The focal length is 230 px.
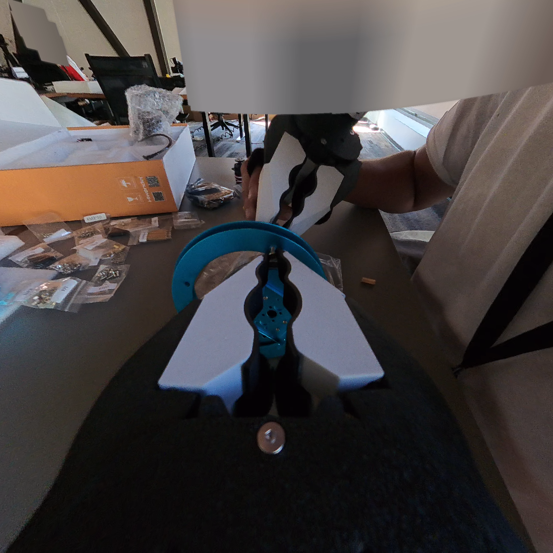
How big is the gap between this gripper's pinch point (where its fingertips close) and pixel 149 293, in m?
0.190

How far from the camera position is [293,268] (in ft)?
0.379

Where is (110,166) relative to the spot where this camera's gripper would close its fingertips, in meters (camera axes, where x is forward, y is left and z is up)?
(0.197, 0.250, 0.151)

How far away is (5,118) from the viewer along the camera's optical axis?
53.0 centimetres

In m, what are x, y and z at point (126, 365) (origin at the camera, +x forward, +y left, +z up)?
(0.068, 0.044, -0.026)

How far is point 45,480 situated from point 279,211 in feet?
0.767

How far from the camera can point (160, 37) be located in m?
4.672

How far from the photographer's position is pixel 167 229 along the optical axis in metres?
0.369

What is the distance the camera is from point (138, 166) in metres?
0.354

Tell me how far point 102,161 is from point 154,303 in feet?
1.144

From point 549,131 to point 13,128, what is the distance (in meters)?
0.874

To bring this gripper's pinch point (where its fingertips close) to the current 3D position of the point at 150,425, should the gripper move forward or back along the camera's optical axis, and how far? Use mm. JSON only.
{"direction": "back", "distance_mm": 97}

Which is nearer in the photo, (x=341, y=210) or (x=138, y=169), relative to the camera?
(x=138, y=169)

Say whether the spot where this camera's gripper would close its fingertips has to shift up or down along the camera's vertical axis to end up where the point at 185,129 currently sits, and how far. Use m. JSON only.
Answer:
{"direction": "up", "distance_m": 0.339}

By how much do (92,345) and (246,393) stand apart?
6.14 inches

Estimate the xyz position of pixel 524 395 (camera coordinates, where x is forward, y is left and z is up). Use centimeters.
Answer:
(16.0, -17.2, -8.2)

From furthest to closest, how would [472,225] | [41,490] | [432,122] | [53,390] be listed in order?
[432,122] → [472,225] → [53,390] → [41,490]

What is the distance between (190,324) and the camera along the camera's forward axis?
83 mm

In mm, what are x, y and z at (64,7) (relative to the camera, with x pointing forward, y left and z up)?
(4510, 4130, 5238)

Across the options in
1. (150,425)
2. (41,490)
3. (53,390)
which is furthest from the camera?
(53,390)

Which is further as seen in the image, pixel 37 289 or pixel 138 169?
pixel 138 169

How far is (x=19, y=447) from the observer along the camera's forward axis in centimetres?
16.1

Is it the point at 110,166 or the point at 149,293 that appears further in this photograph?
the point at 110,166

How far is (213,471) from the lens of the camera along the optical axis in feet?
0.147

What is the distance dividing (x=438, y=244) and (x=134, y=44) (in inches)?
286.70

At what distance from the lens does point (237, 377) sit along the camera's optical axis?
0.224ft

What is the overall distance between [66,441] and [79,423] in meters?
0.011
